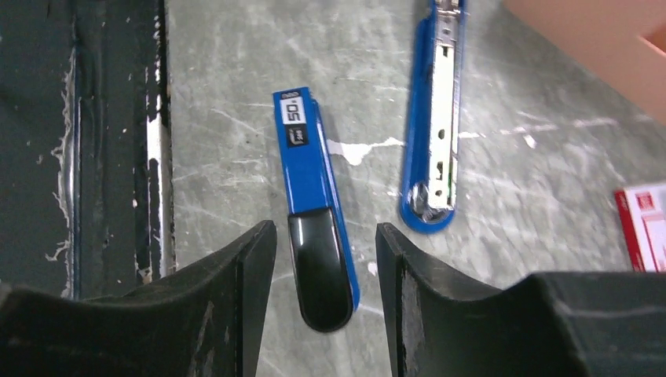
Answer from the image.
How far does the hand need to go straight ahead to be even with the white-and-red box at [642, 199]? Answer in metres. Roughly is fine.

~0.06 m

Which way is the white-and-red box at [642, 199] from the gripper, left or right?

right

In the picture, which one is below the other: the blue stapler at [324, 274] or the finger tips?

the blue stapler at [324, 274]

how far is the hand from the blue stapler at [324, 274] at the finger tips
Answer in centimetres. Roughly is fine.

~3 cm

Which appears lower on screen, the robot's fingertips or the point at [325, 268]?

the point at [325, 268]

